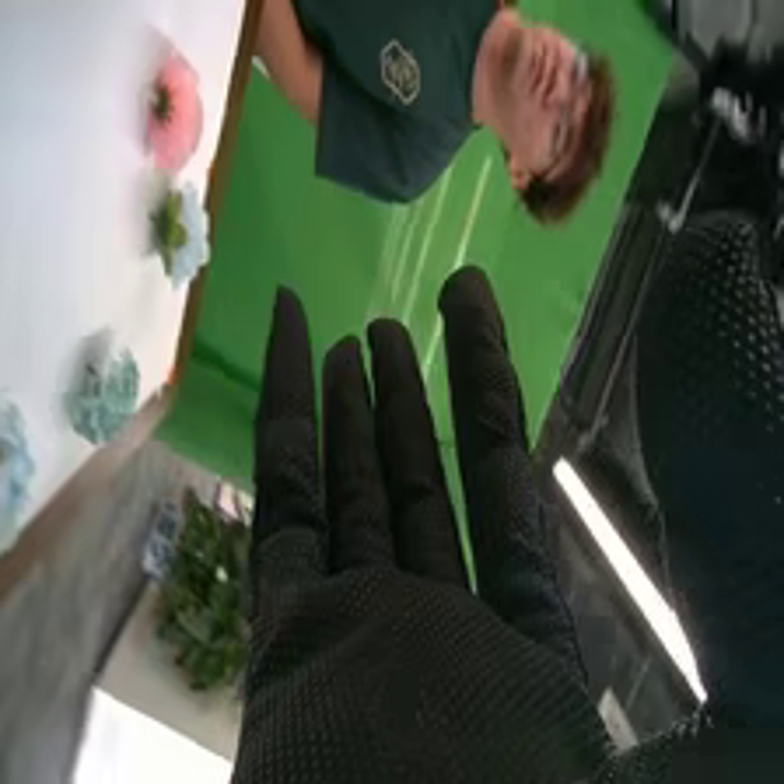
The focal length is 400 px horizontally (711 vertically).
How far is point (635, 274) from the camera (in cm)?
251.4
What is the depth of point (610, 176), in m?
1.467
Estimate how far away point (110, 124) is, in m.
0.235
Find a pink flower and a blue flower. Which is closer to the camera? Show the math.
Pink flower: pixel (176, 103), depth ≈ 26.5 cm
Blue flower: pixel (19, 470), depth ≈ 20.3 cm
Comparison: 20.3 < 26.5
Closer to the camera: blue flower
